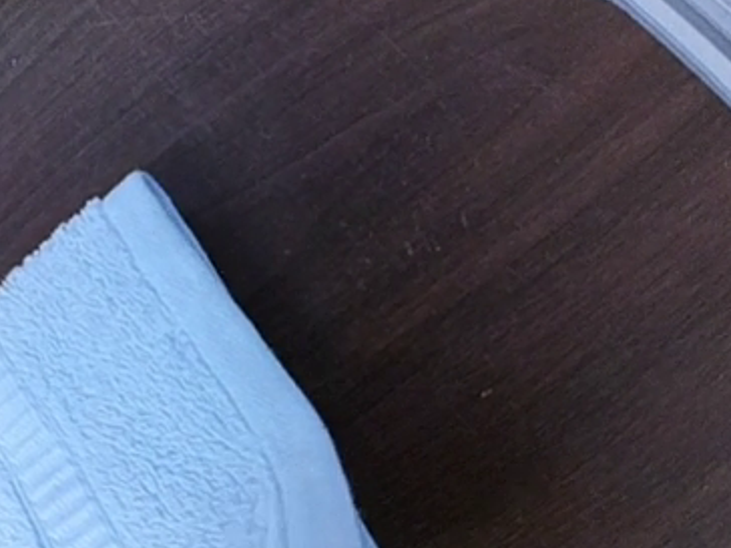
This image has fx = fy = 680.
* **pixel x=306, y=95 depth (from camera):** 7.4 in.
* **range to pixel x=557, y=500:** 5.7 in.
* **depth reading for pixel x=274, y=109:** 7.4 in.
